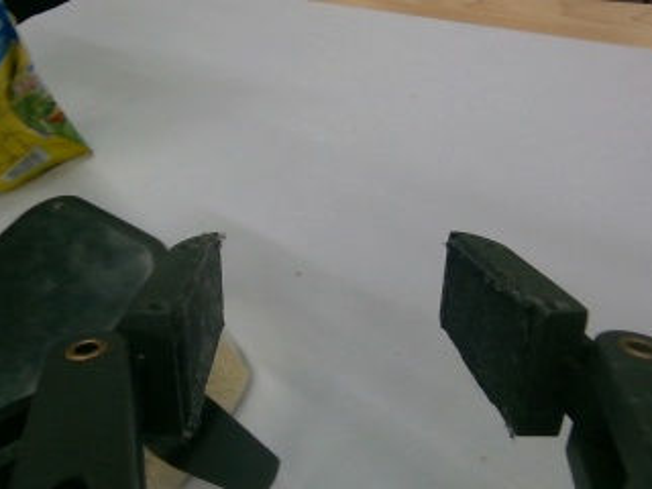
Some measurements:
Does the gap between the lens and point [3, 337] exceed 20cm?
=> no
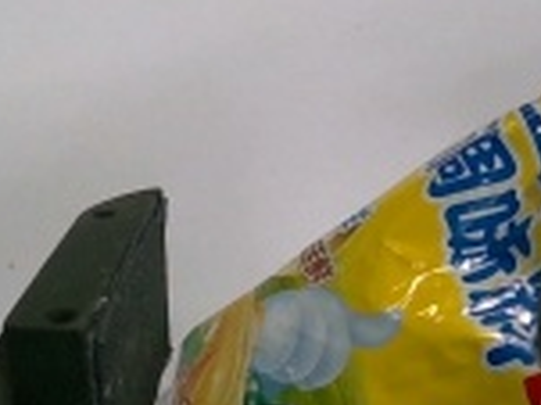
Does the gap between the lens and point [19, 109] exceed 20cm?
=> yes
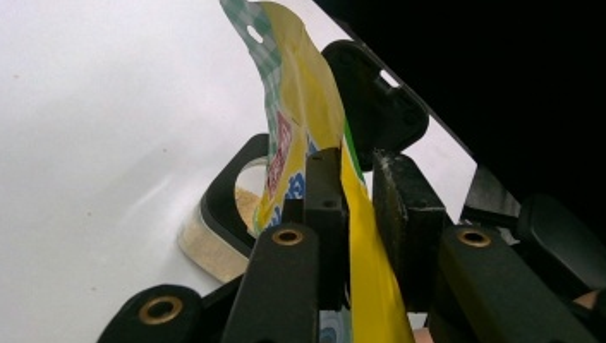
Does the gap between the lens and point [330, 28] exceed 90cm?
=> no
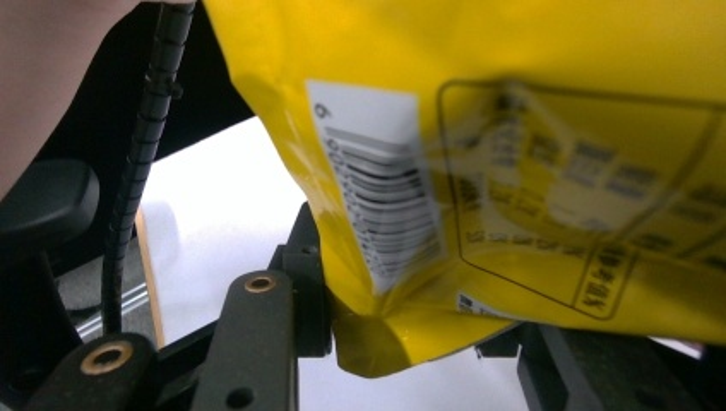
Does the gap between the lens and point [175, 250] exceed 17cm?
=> yes
